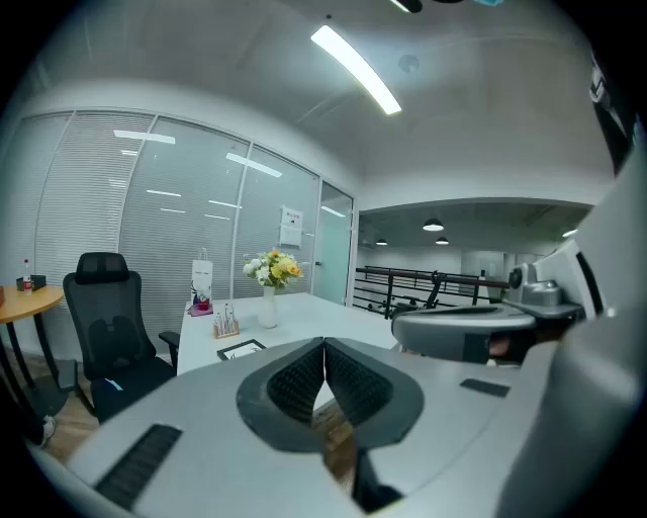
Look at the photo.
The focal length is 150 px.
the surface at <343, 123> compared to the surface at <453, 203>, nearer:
The surface at <453, 203>
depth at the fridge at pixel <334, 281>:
Not found
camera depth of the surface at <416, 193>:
6.8 ft
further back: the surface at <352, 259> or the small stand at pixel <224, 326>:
The surface at <352, 259>
